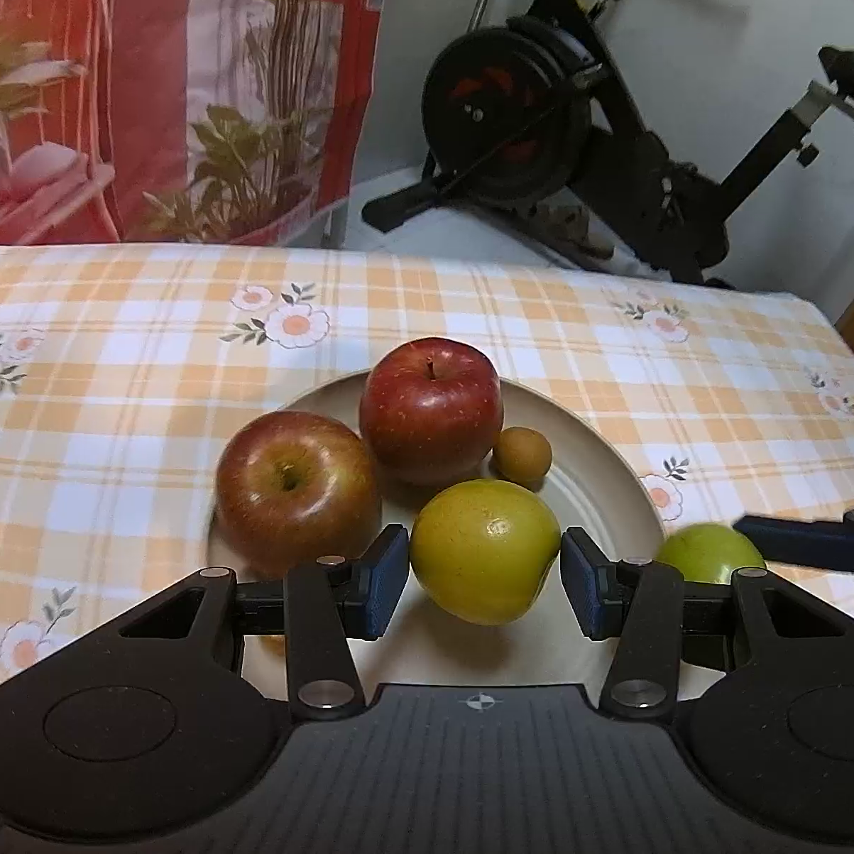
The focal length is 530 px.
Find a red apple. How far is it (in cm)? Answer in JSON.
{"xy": [431, 413], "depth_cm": 20.6}
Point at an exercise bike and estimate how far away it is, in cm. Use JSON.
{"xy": [506, 96], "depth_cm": 109.0}
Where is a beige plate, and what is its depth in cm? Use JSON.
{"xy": [593, 490], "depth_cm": 25.6}
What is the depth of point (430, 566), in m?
0.145
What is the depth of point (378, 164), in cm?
136.8
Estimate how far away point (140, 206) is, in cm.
51.8
